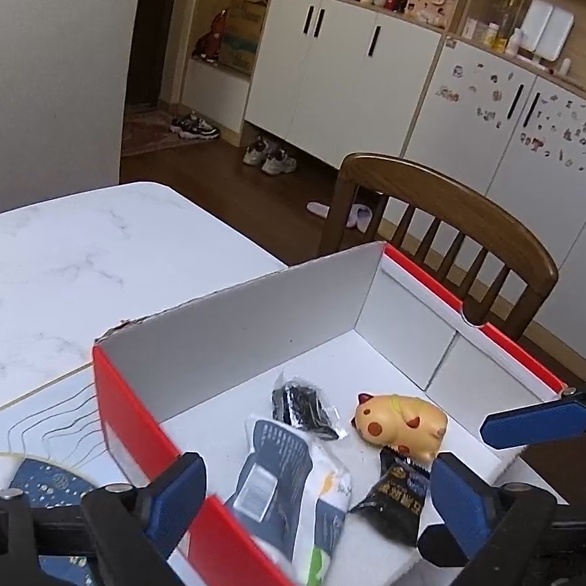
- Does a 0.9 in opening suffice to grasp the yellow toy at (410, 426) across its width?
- no
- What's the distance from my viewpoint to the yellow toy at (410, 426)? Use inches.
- roughly 15.0 in
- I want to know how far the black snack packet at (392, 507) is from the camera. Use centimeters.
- roughly 33.4 cm
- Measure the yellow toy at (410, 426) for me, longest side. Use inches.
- roughly 2.8 in
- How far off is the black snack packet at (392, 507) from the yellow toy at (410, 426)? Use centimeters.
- roughly 7.2 cm
